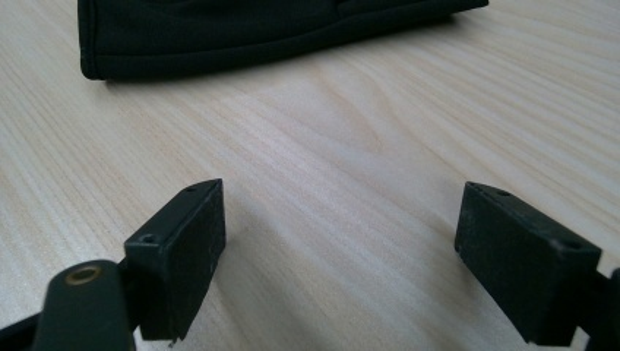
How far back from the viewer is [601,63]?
5.85 inches

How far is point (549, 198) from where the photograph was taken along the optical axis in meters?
0.11

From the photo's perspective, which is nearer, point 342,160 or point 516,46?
point 342,160

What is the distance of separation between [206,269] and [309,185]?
5.1cm

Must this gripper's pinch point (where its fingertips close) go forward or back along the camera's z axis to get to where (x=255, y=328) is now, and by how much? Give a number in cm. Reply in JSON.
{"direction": "back", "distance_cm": 1.9}

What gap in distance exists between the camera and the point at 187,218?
6.7cm

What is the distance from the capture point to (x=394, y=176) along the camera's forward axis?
0.388ft

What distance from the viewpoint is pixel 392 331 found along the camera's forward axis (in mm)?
93

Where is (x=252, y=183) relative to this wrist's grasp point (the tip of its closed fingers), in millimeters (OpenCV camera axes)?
(-30, -3, 4)

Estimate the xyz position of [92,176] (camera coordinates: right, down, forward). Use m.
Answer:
(-0.081, 0.000, 0.118)

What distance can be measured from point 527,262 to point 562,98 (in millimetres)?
112

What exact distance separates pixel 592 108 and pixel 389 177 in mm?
97

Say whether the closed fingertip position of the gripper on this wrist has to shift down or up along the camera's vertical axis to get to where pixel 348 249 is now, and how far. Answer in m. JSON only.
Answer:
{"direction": "down", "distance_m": 0.018}

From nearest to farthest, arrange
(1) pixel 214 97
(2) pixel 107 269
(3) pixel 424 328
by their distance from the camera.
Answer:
(2) pixel 107 269, (3) pixel 424 328, (1) pixel 214 97

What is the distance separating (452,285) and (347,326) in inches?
1.40

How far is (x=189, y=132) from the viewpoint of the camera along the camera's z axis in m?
0.13

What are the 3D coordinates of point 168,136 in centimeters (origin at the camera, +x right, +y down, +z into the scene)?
(-5.6, -1.5, 12.7)

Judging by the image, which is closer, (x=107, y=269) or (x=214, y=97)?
(x=107, y=269)

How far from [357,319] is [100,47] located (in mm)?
139

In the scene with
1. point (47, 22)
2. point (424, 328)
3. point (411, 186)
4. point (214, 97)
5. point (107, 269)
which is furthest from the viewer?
point (47, 22)

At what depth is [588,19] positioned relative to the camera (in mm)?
165

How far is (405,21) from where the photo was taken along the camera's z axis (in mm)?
149

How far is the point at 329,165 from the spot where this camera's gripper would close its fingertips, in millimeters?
13

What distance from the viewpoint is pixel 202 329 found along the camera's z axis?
3.66 inches

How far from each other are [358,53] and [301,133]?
0.05 meters

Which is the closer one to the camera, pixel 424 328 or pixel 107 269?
pixel 107 269

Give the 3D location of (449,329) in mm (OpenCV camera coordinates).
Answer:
(41, 46, 93)
